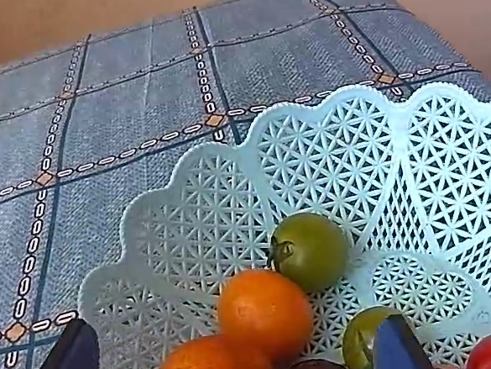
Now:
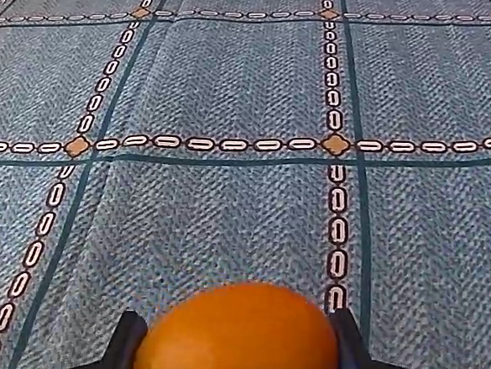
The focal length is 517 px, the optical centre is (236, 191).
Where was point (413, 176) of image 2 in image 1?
[88, 187]
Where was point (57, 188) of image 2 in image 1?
out of view
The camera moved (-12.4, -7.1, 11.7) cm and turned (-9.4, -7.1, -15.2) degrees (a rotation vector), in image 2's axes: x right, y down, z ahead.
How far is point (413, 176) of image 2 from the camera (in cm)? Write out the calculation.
Same point in image 1: (88, 187)
Lens distortion: too large to triangulate
Depth ≈ 22.0 cm
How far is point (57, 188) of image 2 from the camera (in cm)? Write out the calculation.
Same point in image 1: out of view, so can't triangulate
Depth ≈ 22.8 cm
